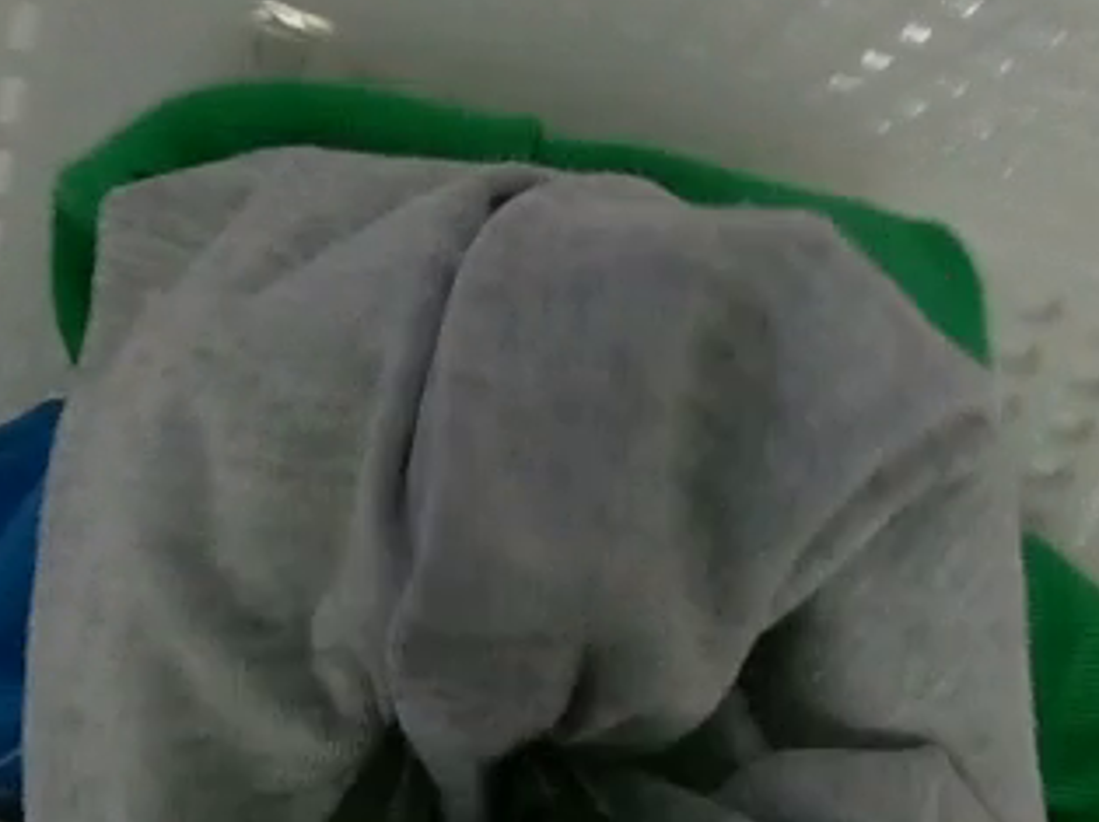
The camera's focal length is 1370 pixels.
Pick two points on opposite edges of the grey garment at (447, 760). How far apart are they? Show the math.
True size ≈ 10.7 cm
Opposite edges: (29, 760), (1034, 760)
Size in the image = 1034 - 29 = 1005 px
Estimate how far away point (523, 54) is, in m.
0.226
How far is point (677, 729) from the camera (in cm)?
12.8
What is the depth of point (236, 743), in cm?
13.6
